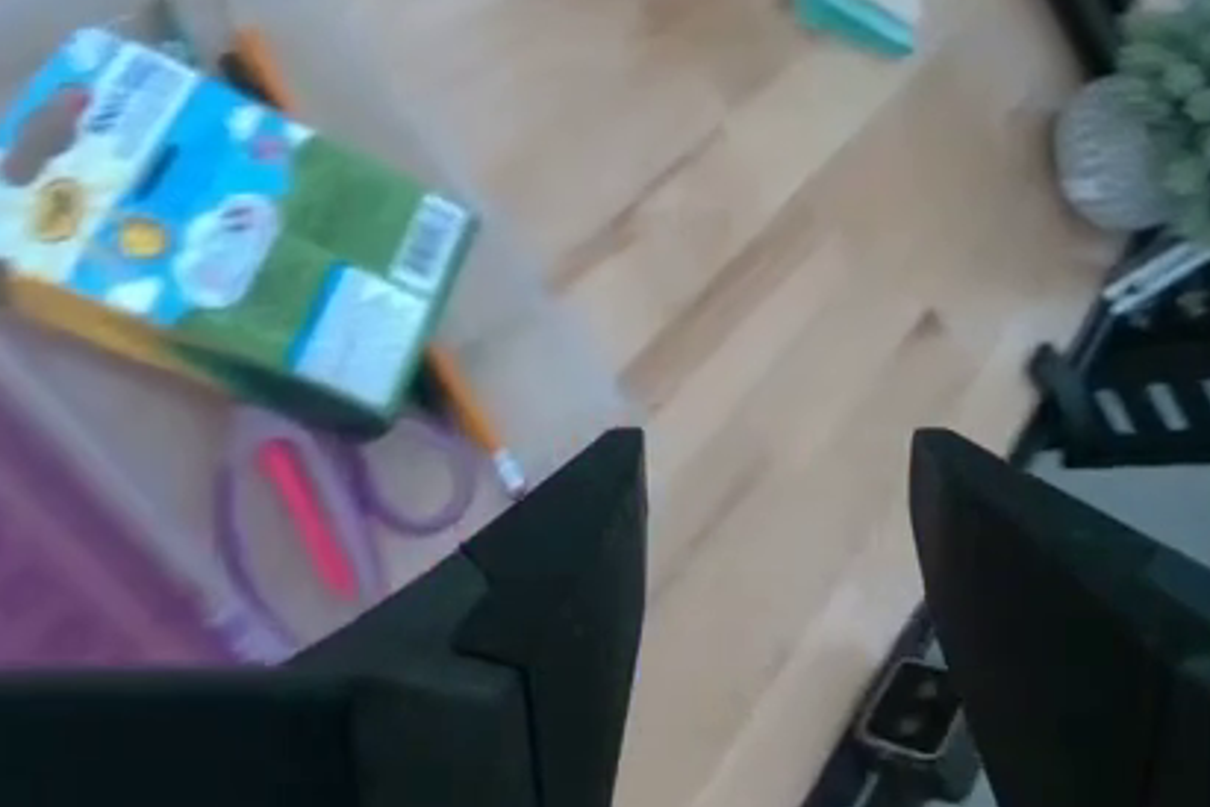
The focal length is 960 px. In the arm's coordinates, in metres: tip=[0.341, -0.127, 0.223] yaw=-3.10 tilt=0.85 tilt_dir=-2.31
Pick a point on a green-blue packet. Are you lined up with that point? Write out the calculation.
Green-blue packet: pixel (204, 228)
Where the gripper would land, going straight down: (260, 501)
Offset right in the picture ≈ -0.029 m
Offset up in the picture ≈ 0.068 m
Picture right, in the arm's axes = (cos(yaw), sin(yaw)) = (cos(-3.10), sin(-3.10)) = (-0.999, -0.042)
Picture up, in the arm's axes = (-sin(yaw), cos(yaw)) = (0.042, -0.999)
Move = offset right × picture right + offset up × picture up = -0.029 × (-0.999, -0.042) + 0.068 × (0.042, -0.999) = (0.032, -0.067) m
New position = tip + move = (0.341, -0.127) + (0.032, -0.067) = (0.373, -0.194) m
Distance to move = √(0.032² + (-0.067)²) = 0.074 m
Lined up (within 0.02 m)? 0.074 ≥ 0.02, so no
